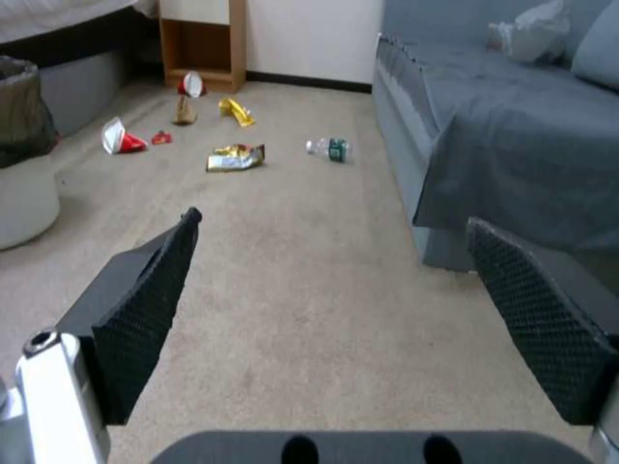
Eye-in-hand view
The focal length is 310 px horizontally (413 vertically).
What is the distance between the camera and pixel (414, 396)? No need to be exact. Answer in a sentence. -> Seen from the camera, pixel (414, 396) lies at a depth of 48 centimeters.
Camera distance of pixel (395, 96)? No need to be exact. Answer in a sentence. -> Pixel (395, 96) sits 102 centimeters from the camera.
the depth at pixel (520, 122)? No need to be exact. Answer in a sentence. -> Pixel (520, 122) lies at roughly 56 centimeters from the camera.
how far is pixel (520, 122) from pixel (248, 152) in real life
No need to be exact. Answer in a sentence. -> Measured in 3D, the distance from pixel (248, 152) to pixel (520, 122) is 76 centimeters.
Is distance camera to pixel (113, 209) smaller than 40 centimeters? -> No.
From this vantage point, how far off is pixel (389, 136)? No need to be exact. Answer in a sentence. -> Pixel (389, 136) is at a depth of 120 centimeters.
